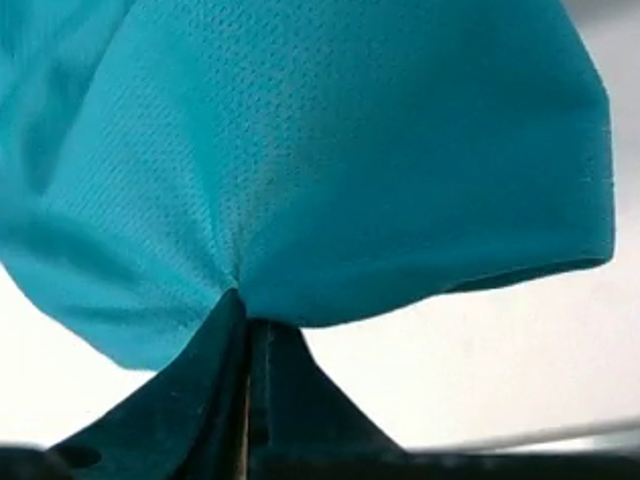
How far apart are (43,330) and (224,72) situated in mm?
139

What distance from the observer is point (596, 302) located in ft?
0.658

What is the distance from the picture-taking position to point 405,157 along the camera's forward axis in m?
0.134

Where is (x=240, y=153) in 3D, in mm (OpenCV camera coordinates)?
(-14, -15, 137)

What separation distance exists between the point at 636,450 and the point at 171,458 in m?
0.213

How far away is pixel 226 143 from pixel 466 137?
41 millimetres

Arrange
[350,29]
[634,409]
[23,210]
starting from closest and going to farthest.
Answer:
[350,29], [23,210], [634,409]

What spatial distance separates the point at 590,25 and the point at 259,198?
67mm

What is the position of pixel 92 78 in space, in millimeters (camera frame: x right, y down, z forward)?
(-45, -32, 155)

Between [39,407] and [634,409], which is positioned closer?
[634,409]

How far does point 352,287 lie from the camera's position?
0.460 ft

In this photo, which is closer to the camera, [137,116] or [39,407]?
[137,116]

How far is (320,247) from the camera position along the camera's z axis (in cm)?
13.8

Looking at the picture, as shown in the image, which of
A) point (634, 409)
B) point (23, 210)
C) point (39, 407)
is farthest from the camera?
point (39, 407)

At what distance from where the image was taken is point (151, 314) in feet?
0.612

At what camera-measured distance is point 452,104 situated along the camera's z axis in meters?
0.130

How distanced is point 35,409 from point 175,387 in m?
0.207

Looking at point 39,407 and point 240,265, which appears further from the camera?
point 39,407

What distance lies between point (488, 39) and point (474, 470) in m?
0.101

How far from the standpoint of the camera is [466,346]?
0.221 metres

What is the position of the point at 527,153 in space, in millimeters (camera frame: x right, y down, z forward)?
(34, -14, 131)

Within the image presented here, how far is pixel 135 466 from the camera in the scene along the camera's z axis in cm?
7.1

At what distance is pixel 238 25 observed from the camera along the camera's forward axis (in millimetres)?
128
